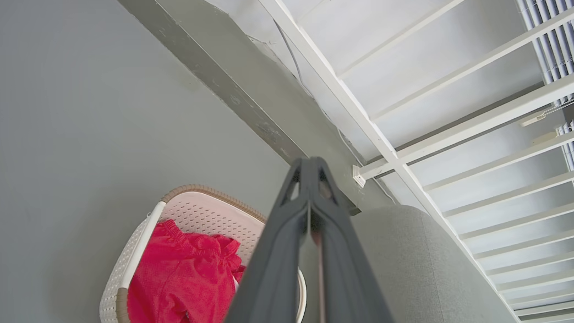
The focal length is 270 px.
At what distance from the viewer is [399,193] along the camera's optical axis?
4.276 feet

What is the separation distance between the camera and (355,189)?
101.9 cm

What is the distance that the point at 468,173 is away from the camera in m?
0.98

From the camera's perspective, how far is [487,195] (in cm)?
106.9

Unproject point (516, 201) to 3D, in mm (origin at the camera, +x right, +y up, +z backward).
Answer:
(928, -164, -1033)

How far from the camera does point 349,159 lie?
109.6 cm

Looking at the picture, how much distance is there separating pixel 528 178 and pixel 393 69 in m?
0.71

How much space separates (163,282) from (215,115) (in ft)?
1.47

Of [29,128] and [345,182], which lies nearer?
[29,128]

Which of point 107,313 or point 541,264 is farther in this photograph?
point 541,264

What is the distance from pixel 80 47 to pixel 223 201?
1.391ft

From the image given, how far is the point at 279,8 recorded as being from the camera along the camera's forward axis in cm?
70.4

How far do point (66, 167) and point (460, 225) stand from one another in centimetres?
138.9

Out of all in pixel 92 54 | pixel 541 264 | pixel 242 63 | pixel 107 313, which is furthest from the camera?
pixel 541 264

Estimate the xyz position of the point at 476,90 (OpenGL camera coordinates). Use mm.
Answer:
(647, 243, -874)

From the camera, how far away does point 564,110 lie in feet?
2.57

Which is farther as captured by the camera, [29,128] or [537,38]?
[537,38]

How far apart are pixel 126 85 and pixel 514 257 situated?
1.65m

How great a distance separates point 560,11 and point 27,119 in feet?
3.68

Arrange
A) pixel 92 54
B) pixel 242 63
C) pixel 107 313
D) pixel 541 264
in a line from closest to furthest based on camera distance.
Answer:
pixel 107 313 < pixel 92 54 < pixel 242 63 < pixel 541 264

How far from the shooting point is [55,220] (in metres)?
0.40

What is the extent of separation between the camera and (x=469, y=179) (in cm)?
97.4

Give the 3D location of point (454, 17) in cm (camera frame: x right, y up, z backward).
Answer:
(47.5, 40.8, -71.7)
